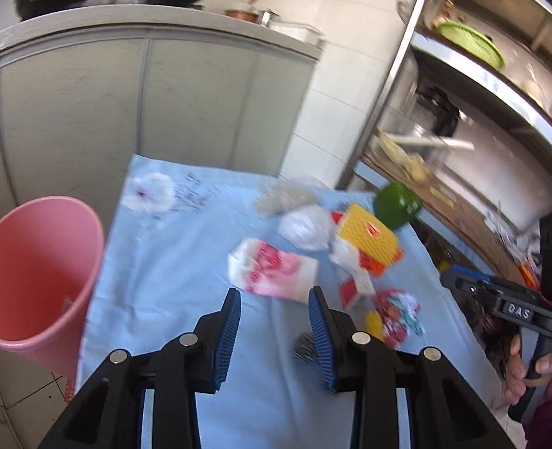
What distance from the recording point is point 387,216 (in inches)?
15.73

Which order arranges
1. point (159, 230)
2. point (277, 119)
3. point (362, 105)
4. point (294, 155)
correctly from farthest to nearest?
point (294, 155) → point (277, 119) → point (362, 105) → point (159, 230)

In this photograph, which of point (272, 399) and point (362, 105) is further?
point (362, 105)

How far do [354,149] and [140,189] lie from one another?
513mm

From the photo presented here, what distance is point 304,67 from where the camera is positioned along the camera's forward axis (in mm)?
889

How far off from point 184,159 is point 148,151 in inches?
5.86

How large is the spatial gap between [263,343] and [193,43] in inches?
27.67

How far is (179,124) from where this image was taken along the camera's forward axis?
0.65m

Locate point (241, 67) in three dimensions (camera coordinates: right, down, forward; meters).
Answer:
(-0.114, -0.521, 0.669)

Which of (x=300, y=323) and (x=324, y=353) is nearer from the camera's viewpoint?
(x=324, y=353)

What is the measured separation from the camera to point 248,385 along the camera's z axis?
6.59 inches

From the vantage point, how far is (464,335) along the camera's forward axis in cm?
26.2

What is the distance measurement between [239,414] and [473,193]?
1001 mm

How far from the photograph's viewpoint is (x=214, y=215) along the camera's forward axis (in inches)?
12.30

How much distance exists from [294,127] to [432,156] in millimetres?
726

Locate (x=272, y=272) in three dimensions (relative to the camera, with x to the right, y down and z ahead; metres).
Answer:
(-0.003, 0.049, 0.241)

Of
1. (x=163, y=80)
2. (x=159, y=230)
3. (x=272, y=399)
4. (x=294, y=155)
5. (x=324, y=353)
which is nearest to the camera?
(x=324, y=353)

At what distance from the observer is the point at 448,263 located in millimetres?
727

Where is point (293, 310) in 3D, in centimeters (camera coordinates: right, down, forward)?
(1.9, 9.0, 24.1)

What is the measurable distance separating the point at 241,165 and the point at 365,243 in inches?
33.20

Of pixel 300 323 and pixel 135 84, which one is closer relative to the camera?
pixel 300 323

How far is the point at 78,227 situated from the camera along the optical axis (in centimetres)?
25.1

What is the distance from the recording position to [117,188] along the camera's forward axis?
60.0 centimetres
